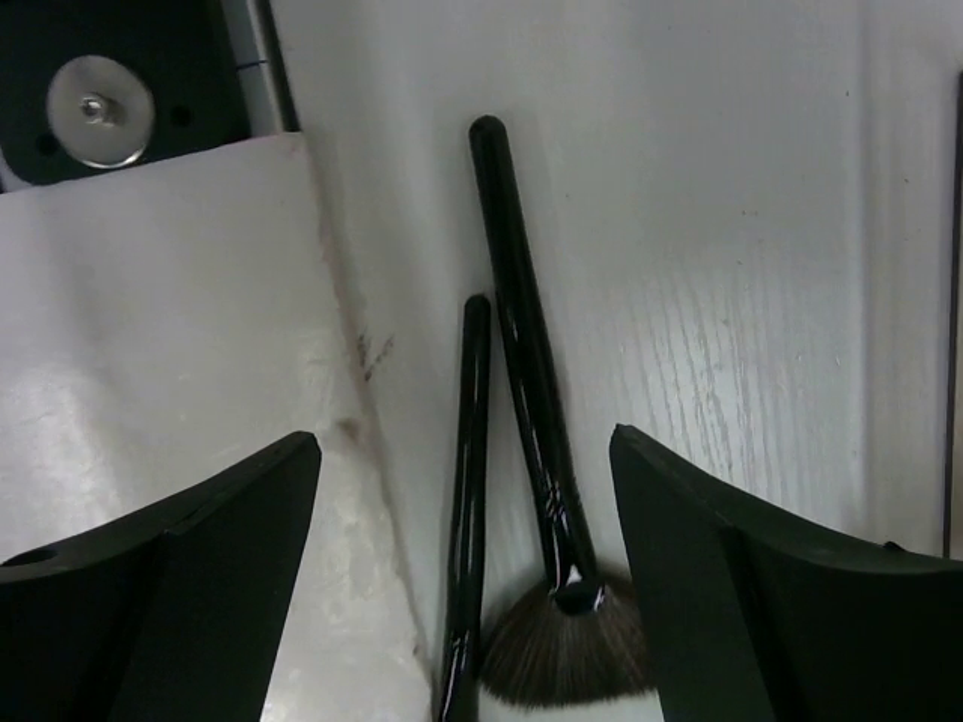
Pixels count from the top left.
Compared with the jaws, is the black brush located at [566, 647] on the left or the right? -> right
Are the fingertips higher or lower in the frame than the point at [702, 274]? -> lower
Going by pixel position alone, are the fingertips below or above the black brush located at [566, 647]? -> above
